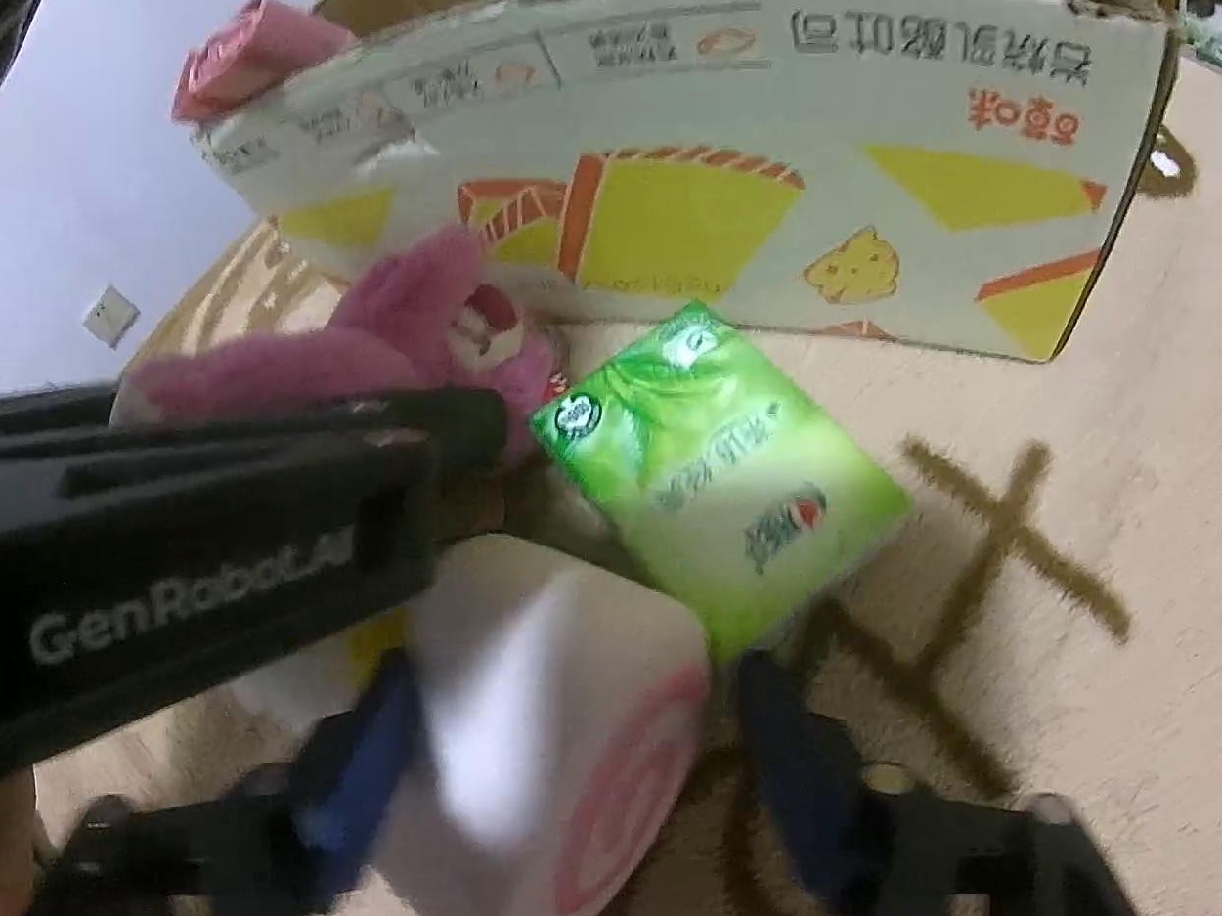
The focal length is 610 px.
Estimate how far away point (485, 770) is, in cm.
8.7
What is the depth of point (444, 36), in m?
0.091
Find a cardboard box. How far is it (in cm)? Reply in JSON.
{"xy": [909, 150], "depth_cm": 9.1}
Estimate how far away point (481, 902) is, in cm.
8.1
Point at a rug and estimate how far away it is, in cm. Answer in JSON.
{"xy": [1050, 546], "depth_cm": 11.6}
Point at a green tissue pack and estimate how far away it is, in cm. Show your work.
Location: (729, 485)
Endpoints: (625, 547), (809, 397)
Span in pixels = √((809 − 625)² + (547 − 397)²) = 237 px
Real span ≈ 5.2 cm
Depth = focal length × real span ÷ span in pixels = 610 × 5.2 ÷ 237 = 13.4 cm
